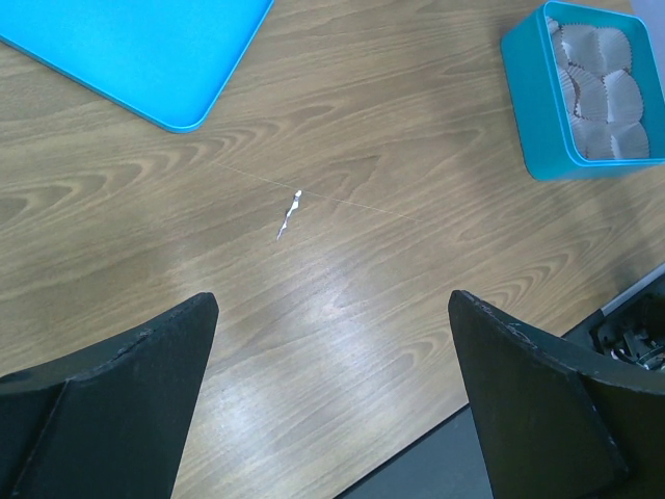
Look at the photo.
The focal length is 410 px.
Q: Which side edge of the frame is the teal box at (553, 158) closest to: right or left?
A: right
Q: If this photo were flipped top-to-bottom, on which side of centre would the teal box at (553, 158) be: left or right?
A: right
